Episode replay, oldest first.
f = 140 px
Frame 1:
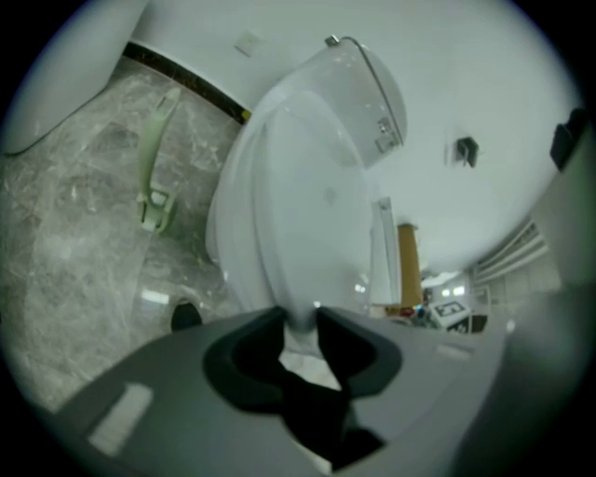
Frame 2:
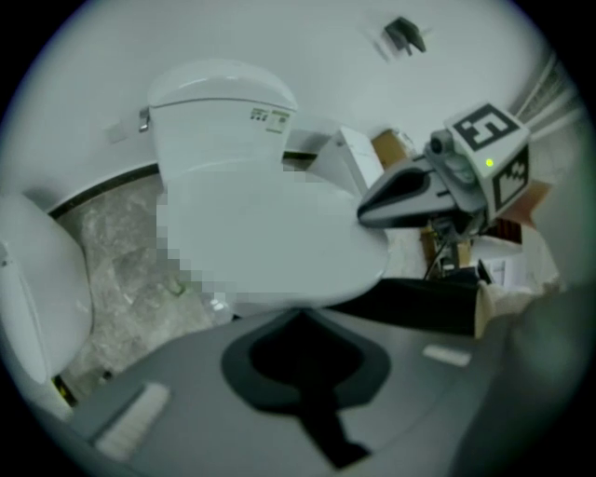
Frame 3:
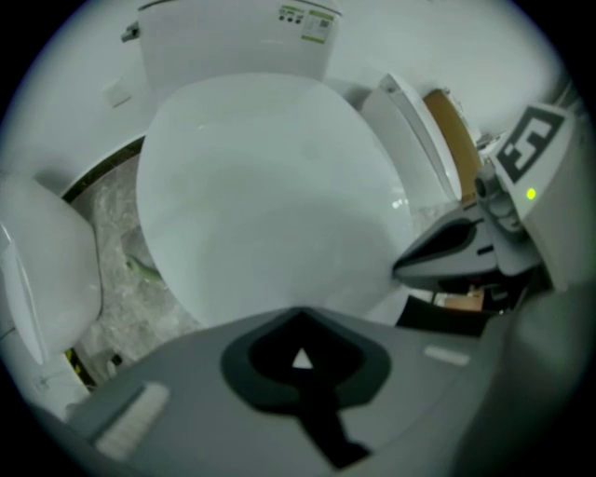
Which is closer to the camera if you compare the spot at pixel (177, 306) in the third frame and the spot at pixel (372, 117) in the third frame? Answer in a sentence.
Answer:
The closer one is the spot at pixel (177, 306) in the third frame.
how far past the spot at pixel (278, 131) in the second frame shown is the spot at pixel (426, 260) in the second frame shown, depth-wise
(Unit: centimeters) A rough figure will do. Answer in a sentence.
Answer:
I'd say 240 centimeters.
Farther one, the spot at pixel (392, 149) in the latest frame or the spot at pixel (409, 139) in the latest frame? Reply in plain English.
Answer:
Looks like the spot at pixel (392, 149) in the latest frame.
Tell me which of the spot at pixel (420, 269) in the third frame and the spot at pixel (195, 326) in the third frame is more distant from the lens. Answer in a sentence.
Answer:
The spot at pixel (195, 326) in the third frame sits farther back.
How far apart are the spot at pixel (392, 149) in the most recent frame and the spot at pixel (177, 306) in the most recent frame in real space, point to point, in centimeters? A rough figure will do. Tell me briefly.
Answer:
roughly 118 centimeters
